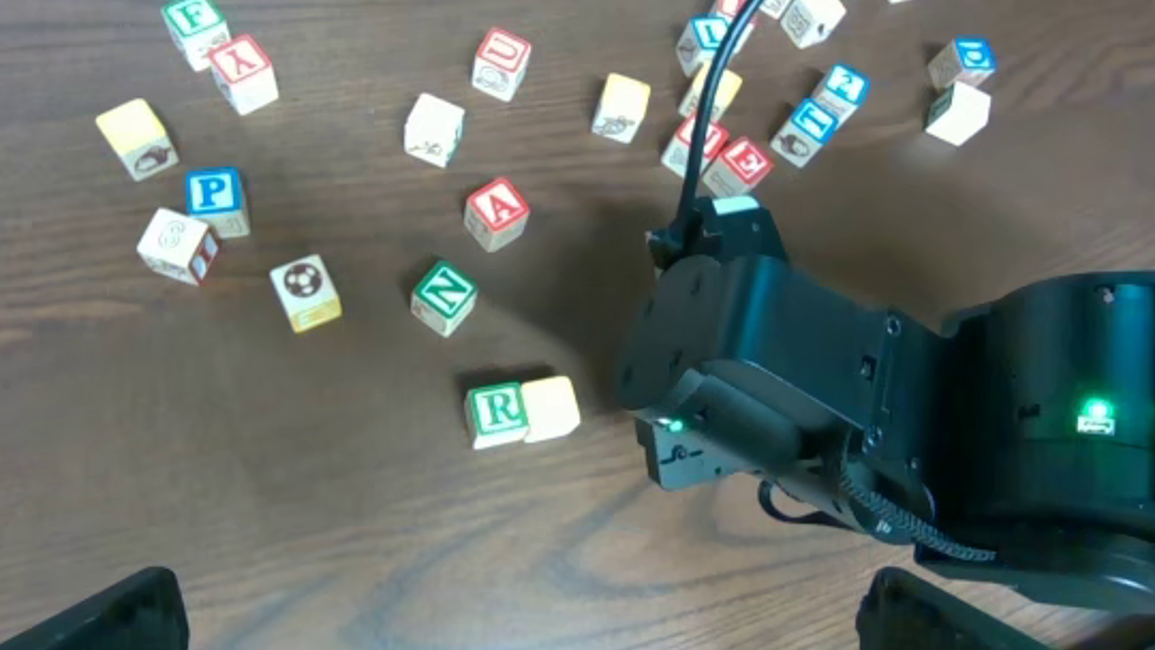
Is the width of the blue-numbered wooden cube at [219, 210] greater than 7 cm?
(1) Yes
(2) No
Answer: 2
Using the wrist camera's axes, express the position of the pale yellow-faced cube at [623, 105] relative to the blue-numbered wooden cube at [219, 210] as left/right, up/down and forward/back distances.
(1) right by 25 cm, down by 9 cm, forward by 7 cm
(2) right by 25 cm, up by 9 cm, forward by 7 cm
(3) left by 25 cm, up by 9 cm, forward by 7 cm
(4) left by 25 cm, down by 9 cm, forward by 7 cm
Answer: 2
